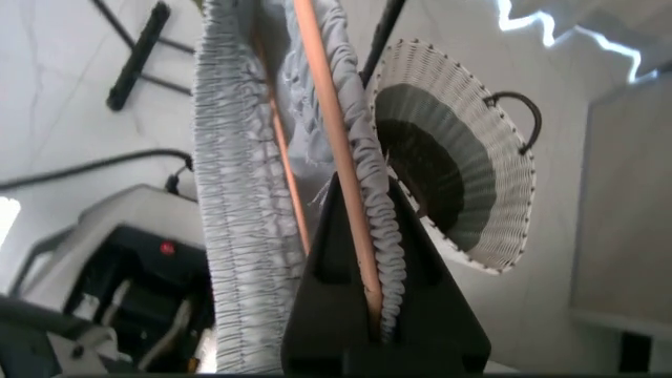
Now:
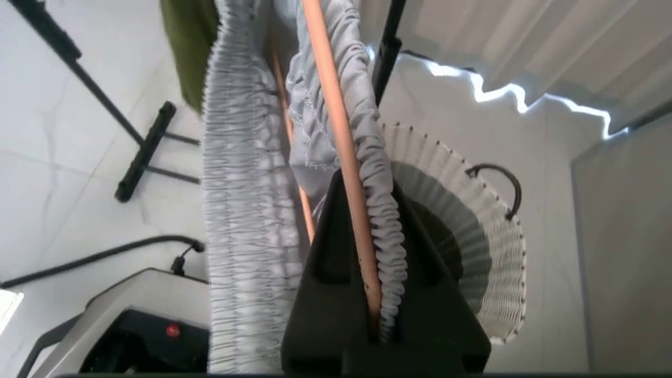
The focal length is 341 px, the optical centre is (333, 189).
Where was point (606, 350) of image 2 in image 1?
[588, 289]
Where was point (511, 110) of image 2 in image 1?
[537, 42]
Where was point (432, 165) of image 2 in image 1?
[447, 91]
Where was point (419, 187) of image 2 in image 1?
[430, 115]
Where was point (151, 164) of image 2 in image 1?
[145, 71]
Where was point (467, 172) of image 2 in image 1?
[485, 101]
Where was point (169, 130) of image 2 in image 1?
[163, 35]
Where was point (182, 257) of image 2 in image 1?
[176, 176]
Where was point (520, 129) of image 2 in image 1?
[543, 63]
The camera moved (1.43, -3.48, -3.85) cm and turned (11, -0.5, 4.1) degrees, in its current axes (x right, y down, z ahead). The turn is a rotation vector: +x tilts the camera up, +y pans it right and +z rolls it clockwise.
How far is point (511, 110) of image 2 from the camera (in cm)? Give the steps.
Same point in image 1: (537, 42)
Lens distortion: small
Without the rotation = (537, 42) rotated by (-11, 0.5, -4.1) degrees = (520, 101)
Parallax in x = 520 - 511 = 9 px, too small to triangulate
Depth ≈ 146.6 cm
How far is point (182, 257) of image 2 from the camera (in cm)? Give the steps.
Same point in image 1: (176, 176)
Lens distortion: small
Without the rotation = (176, 176) rotated by (-11, 0.5, -4.1) degrees = (179, 253)
Parallax in y = 253 - 257 = -4 px, too small to triangulate
Depth ≈ 110.1 cm
